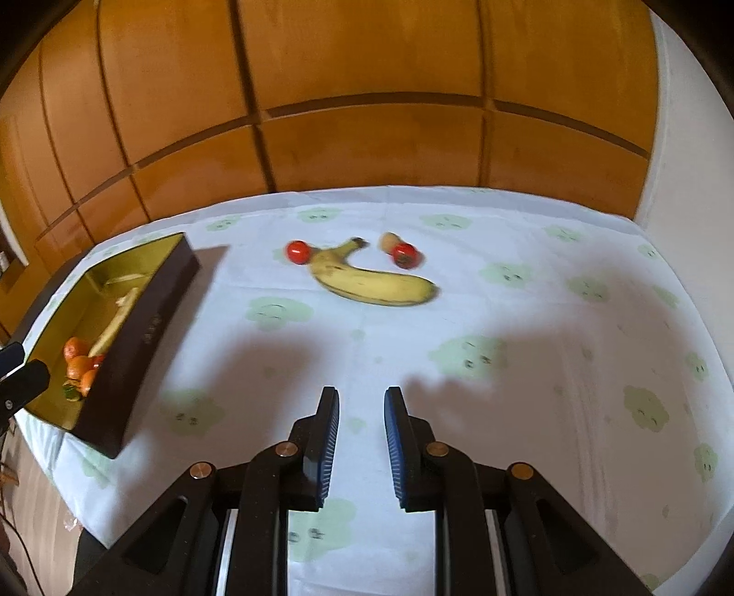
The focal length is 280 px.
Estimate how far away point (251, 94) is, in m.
0.343
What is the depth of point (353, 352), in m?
0.224
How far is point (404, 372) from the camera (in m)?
0.208
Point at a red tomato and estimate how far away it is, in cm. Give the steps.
Location: (403, 253)
Endpoints: (395, 246), (415, 266)
Size in pixels = sqrt((415 - 395)^2 + (266 - 246)^2) = 28 px
Real size ≈ 2.9 cm
Distance from the camera = focal length * real size / size in pixels = 280 * 2.9 / 28 = 29.0 cm
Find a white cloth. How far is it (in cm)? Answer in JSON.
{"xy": [562, 350], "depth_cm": 20.1}
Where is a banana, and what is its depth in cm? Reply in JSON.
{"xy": [386, 288], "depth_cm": 23.9}
